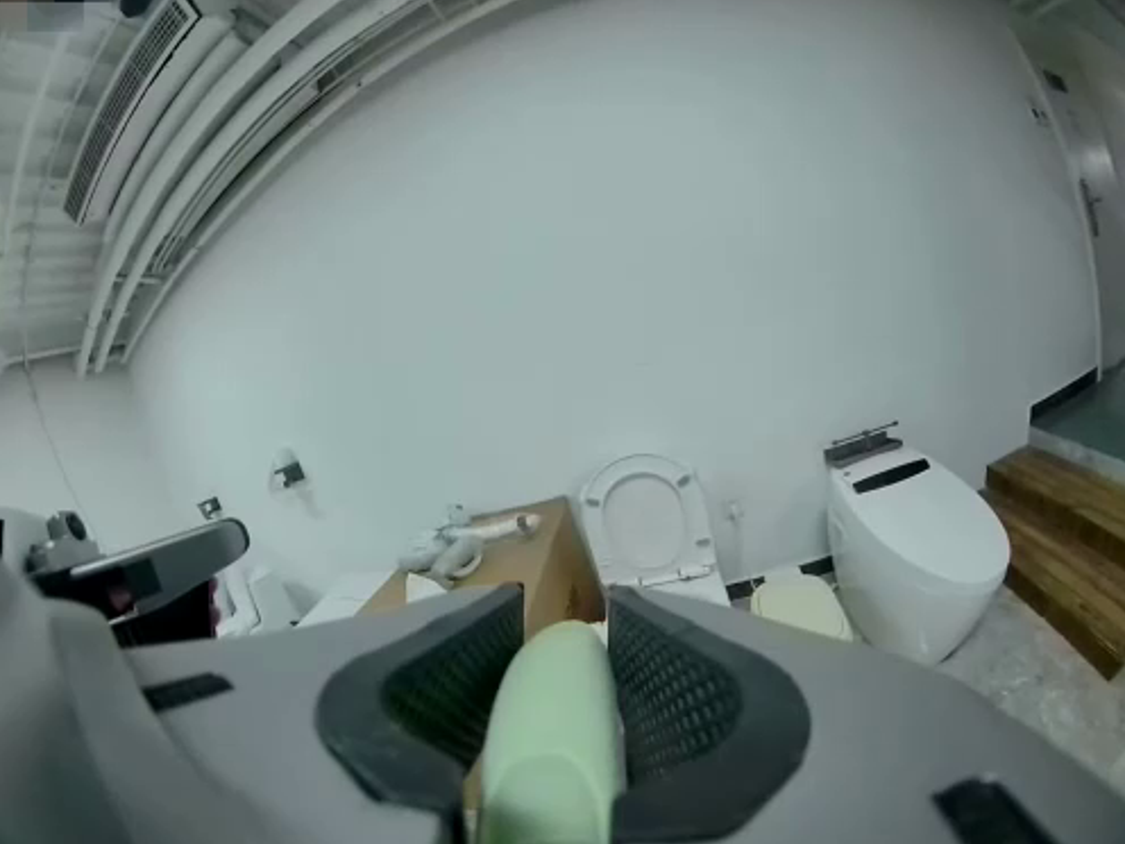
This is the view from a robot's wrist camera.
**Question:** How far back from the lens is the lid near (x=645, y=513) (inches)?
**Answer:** 38.8 inches

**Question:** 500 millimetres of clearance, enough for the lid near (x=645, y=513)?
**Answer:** Yes

